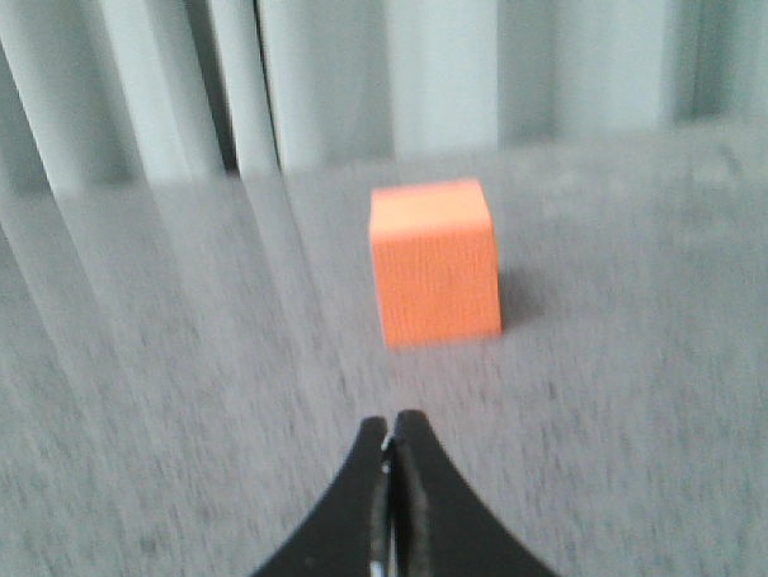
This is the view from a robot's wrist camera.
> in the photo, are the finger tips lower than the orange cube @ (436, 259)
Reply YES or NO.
YES.
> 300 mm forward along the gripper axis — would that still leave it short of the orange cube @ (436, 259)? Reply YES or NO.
NO
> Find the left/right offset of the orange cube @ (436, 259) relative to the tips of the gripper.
For the orange cube @ (436, 259): 1.7 cm right.
